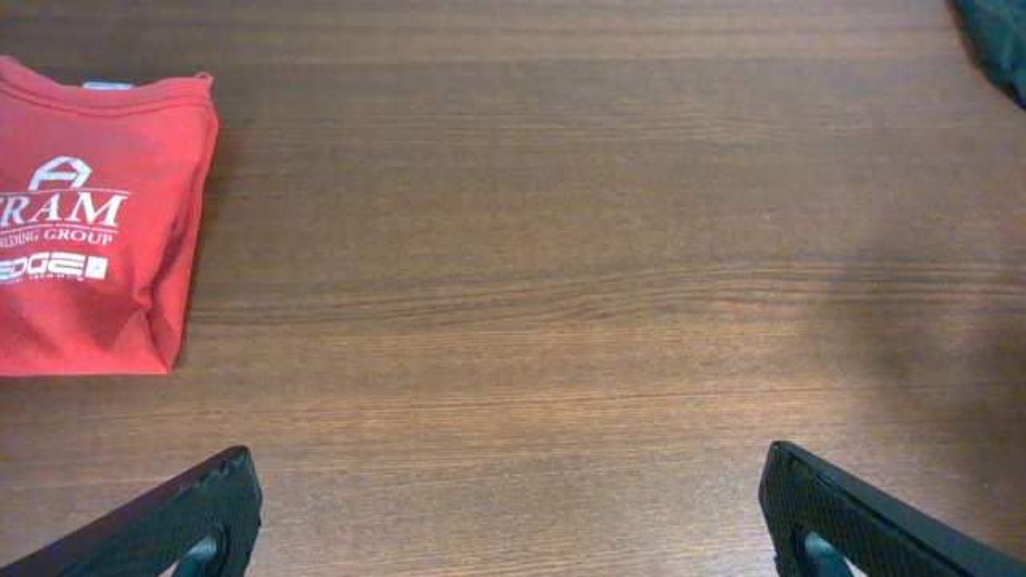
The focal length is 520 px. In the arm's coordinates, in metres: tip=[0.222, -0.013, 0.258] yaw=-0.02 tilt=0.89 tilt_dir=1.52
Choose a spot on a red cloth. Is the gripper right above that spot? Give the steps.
Red cloth: pixel (105, 149)
Going straight down, the gripper lands at: (495, 514)
Gap right in the image ≈ -0.297 m
Gap up in the image ≈ 0.242 m
Image right, in the arm's axes = (cos(yaw), sin(yaw)) = (cos(-0.02), sin(-0.02)) = (1.000, -0.020)
Image up, in the arm's axes = (-sin(yaw), cos(yaw)) = (0.020, 1.000)
Move = gap right · image right + gap up · image up = -0.297 · (1.000, -0.020) + 0.242 · (0.020, 1.000) = (-0.292, 0.248) m
Goal = tip + move = (0.222, -0.013) + (-0.292, 0.248) = (-0.070, 0.235) m
Length of the move = √((-0.292)² + 0.248²) = 0.383 m
Lined up (within 0.02 m)? 0.383 ≥ 0.02, so no
